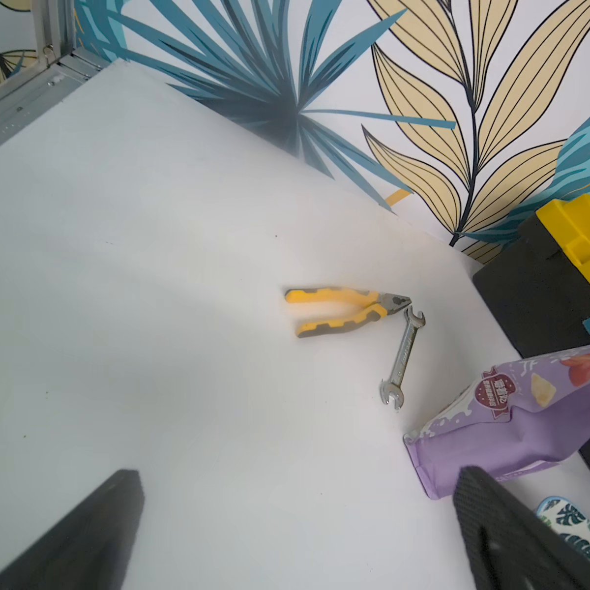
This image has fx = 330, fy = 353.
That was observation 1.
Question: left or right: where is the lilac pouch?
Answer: right

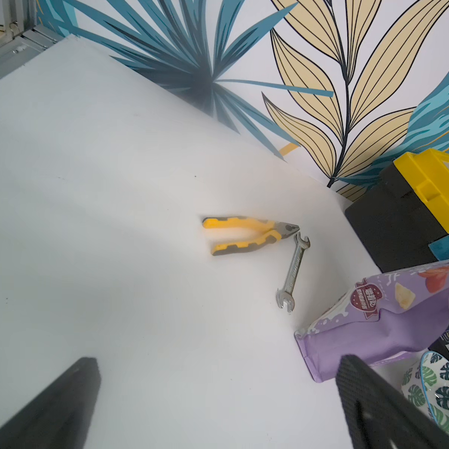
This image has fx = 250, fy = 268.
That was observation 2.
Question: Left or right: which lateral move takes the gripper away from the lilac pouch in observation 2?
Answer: left

